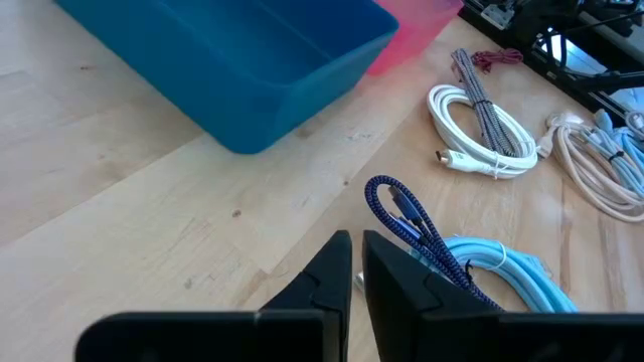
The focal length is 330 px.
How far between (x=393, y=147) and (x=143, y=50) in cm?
20.0

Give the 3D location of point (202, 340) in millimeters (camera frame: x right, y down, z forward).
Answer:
(-13, 17, 36)

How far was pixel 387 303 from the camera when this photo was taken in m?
0.08

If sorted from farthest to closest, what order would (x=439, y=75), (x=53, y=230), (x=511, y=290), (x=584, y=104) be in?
(x=584, y=104)
(x=439, y=75)
(x=511, y=290)
(x=53, y=230)

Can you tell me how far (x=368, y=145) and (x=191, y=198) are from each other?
15.0 centimetres

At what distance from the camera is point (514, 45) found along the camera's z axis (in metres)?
0.59

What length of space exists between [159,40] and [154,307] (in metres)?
0.15

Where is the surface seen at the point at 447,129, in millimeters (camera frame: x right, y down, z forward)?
(117, -53, 312)

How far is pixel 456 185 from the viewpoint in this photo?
0.948ft

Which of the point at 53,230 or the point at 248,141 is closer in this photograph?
the point at 53,230

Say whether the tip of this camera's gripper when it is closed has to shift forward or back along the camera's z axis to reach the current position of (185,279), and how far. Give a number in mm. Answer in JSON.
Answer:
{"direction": "forward", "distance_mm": 50}

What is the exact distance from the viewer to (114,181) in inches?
6.82

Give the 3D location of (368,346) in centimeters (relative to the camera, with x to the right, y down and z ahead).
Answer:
(2.4, 8.8, 17.5)

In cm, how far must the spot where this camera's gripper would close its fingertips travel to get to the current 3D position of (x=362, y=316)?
9.3

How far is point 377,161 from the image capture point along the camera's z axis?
267 millimetres

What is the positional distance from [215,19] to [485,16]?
528 millimetres

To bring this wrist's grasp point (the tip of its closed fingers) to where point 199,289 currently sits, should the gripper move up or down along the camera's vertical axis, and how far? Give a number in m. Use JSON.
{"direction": "down", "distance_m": 0.033}

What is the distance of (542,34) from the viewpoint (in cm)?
58.9

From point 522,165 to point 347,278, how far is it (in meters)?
0.32

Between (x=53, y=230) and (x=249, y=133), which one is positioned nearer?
(x=53, y=230)

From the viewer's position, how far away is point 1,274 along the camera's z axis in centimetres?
13.3

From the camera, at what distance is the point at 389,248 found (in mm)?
89

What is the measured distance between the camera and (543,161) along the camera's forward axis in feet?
1.26

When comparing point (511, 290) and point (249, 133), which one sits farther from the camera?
point (511, 290)

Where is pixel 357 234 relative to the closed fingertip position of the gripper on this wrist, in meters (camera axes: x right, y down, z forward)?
(0.012, 0.015, 0.106)

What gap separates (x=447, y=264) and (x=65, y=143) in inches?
9.03

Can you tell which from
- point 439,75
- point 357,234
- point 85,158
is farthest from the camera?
point 439,75
